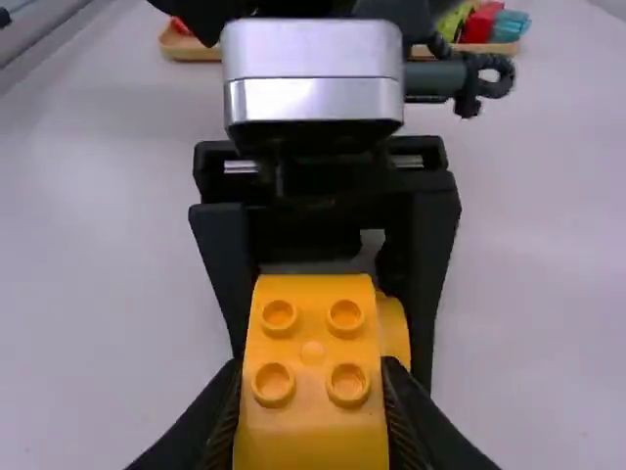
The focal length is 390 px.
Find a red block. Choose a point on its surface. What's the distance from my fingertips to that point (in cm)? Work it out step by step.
Where the fingertips would meet: pixel (316, 380), depth ≈ 9.5 cm
Red block: pixel (479, 23), depth ≈ 37.9 cm
Ahead = object depth − fingertip depth = 37.9 − 9.5 = 28.4 cm
Right of the fingertips ≈ 16.4 cm
Down from the fingertips ≈ -25.0 cm
Total distance = √(ahead² + right² + down²) = √(28.4² + 16.4² + (-25.0)²) = 41.2 cm
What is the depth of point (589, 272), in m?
0.200
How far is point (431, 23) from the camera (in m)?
0.092
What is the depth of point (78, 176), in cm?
26.2
